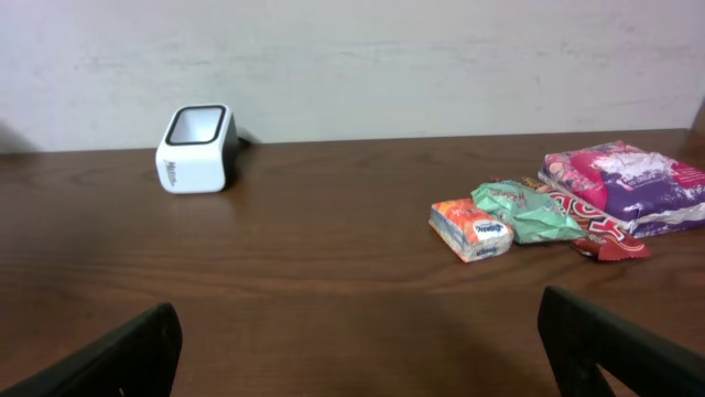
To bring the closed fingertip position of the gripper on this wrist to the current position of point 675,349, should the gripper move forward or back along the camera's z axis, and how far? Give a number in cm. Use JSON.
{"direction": "back", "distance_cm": 3.3}

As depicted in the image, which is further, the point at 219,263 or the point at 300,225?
the point at 300,225

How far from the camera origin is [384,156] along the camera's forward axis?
0.552 metres

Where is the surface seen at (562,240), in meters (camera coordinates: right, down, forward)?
(0.220, 0.045, 0.367)

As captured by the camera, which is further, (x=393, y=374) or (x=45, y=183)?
(x=45, y=183)

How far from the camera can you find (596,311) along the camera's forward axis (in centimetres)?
7.6

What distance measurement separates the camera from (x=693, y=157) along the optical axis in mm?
509

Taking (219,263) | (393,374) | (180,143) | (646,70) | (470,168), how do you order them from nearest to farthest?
(393,374)
(219,263)
(180,143)
(470,168)
(646,70)

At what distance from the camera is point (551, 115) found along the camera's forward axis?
58.1 centimetres

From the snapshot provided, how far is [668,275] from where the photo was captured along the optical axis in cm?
32.1

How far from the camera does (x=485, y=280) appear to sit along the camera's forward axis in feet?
1.066

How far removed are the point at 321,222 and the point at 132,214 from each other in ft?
0.792

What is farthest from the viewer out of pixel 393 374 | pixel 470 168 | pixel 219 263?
pixel 470 168

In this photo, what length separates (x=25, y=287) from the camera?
34.3cm

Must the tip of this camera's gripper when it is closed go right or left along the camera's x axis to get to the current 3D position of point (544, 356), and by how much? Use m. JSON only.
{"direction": "right", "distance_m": 0.143}

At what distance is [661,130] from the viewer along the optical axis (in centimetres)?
59.0

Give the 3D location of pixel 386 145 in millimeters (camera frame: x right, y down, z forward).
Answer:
(60, -85, 589)

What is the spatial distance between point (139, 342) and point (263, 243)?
31.0cm

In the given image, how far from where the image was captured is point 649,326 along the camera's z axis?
0.905 ft

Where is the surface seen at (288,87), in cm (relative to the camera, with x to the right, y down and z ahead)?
(-9.7, -17.3, 56.5)

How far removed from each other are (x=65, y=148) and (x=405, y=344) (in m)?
0.681

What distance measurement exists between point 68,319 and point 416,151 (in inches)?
18.44

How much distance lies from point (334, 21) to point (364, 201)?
27.1 centimetres

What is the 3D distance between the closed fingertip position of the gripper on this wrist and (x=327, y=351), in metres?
0.195

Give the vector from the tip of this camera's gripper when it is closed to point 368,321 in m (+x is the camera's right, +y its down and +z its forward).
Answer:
(0.016, 0.067, 0.198)

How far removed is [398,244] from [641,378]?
31.3 centimetres

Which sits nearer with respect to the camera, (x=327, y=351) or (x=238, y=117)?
(x=327, y=351)
